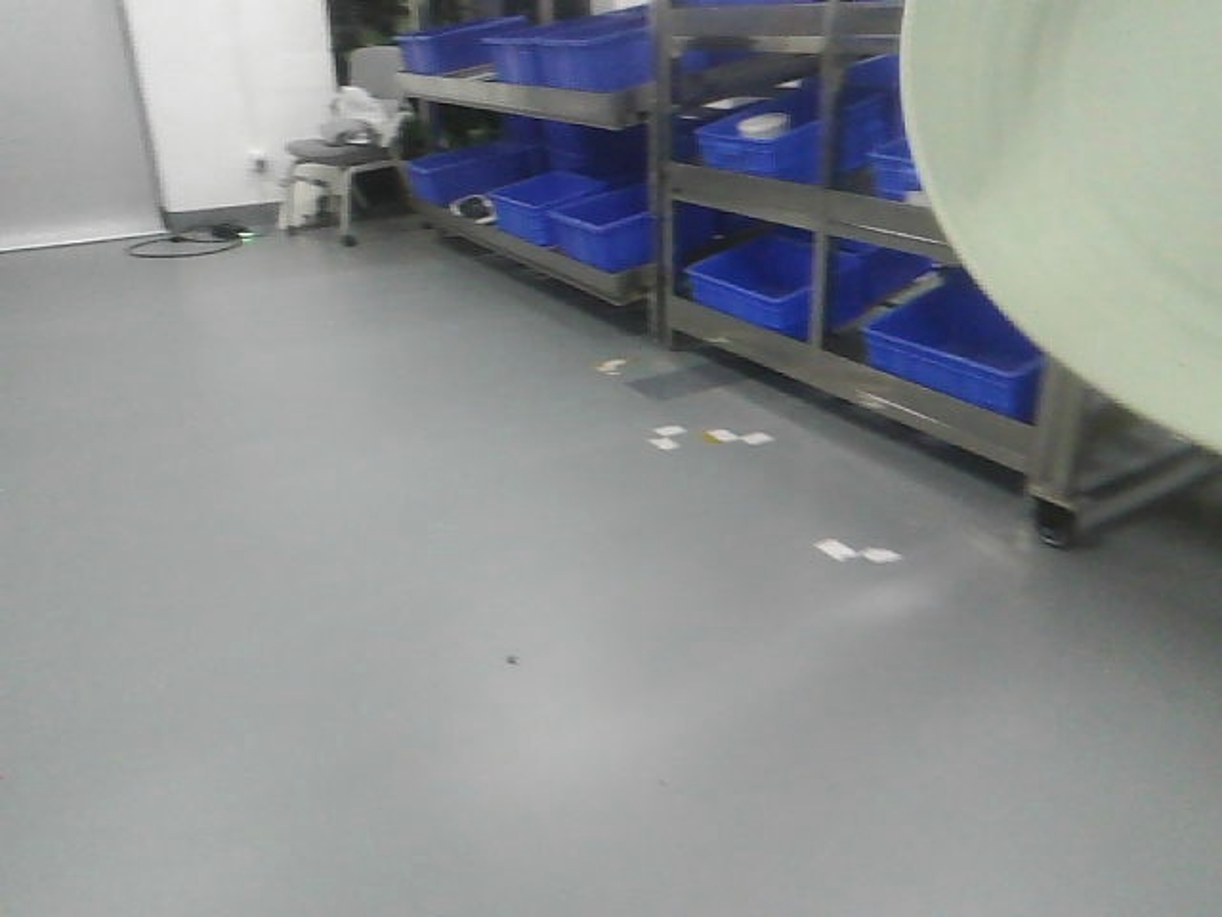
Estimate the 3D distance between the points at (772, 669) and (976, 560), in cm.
55.9
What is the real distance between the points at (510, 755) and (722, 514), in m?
0.804
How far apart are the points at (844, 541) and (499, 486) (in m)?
0.750
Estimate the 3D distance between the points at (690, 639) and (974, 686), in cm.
45.5
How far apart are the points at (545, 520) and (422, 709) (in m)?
0.623
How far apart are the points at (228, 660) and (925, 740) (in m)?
1.123
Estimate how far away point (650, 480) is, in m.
2.227
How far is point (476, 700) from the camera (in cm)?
147.2
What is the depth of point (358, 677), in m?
1.522
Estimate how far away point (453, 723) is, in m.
1.434
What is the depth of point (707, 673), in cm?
152.0
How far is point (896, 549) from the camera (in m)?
1.860
